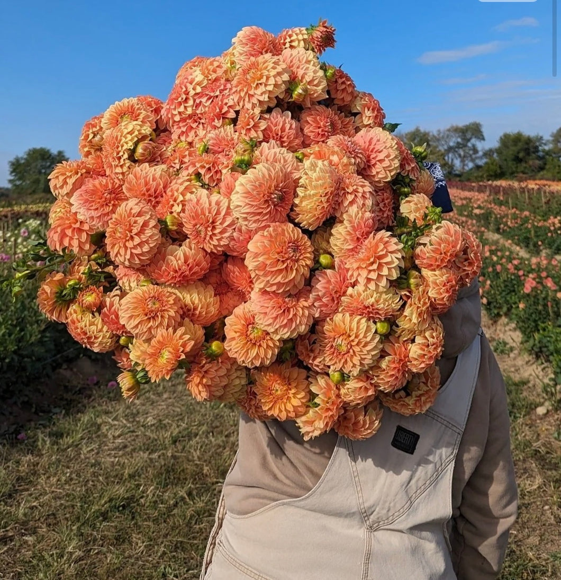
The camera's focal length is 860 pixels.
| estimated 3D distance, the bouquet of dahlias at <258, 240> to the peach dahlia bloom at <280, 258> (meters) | 0.04 |
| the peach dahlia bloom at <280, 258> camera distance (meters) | 1.22 |
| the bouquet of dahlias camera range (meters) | 1.23 |
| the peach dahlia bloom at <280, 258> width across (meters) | 0.10 |
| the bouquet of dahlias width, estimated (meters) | 0.63 |
